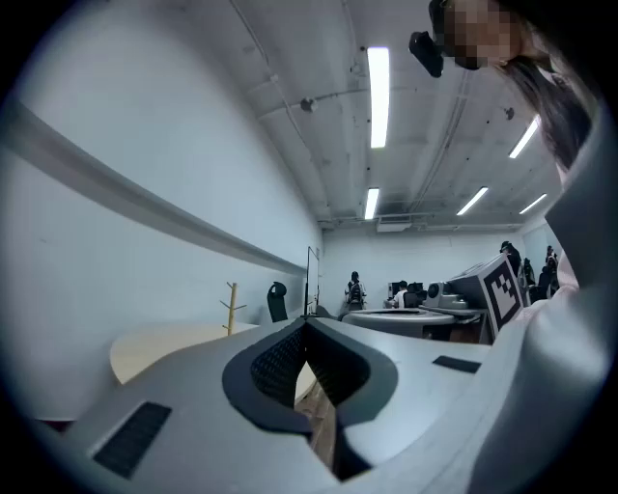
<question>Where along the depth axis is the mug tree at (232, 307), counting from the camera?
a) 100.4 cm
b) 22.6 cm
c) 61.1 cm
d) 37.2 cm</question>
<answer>c)</answer>
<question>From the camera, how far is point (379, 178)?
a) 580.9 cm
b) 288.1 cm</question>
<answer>b)</answer>
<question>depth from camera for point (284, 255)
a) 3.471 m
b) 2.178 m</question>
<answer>b)</answer>
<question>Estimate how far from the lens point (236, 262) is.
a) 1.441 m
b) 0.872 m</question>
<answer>a)</answer>
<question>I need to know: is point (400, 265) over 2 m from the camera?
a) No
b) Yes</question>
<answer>b)</answer>
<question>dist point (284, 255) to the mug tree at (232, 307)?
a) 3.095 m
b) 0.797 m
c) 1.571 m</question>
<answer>c)</answer>
